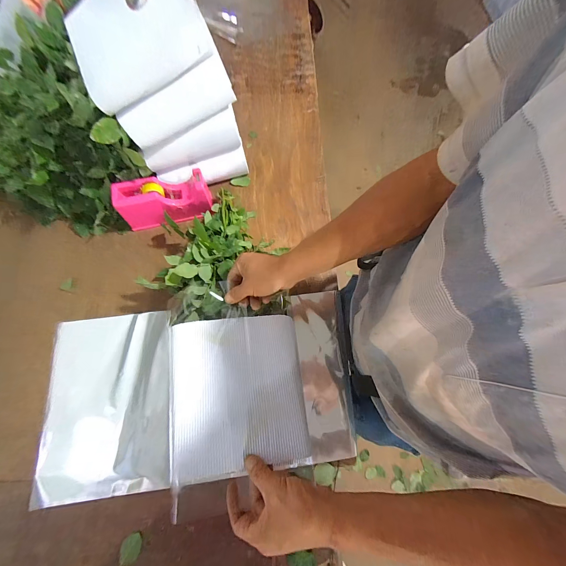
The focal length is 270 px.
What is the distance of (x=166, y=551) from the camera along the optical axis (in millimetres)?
418

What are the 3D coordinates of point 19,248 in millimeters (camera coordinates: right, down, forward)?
(-600, -79, 599)

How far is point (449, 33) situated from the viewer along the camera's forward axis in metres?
1.862

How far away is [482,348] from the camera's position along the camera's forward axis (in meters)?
0.222

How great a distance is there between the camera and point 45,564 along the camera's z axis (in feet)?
1.324

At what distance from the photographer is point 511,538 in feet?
0.819

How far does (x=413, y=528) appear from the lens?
0.272 m

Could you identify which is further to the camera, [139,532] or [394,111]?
[394,111]

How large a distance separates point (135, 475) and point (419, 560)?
0.447 m

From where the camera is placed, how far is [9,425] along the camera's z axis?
478 millimetres

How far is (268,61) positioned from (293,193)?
0.508 m

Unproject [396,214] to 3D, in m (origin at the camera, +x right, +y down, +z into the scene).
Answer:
(0.151, -0.091, 0.357)

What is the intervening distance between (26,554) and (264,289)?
56.3cm

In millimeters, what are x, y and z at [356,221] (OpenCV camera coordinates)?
(102, -85, 372)

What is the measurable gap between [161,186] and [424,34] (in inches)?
90.57

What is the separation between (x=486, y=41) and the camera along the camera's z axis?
243mm

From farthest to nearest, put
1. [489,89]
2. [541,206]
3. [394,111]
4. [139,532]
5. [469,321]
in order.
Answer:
[394,111] → [139,532] → [489,89] → [469,321] → [541,206]

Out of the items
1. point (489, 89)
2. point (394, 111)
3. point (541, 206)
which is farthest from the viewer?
point (394, 111)

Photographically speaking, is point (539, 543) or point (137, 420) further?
point (137, 420)

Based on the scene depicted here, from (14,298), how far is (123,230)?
0.262m

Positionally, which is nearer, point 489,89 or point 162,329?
point 489,89

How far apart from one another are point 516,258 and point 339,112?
1.855 metres

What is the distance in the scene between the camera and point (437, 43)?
1.874 metres
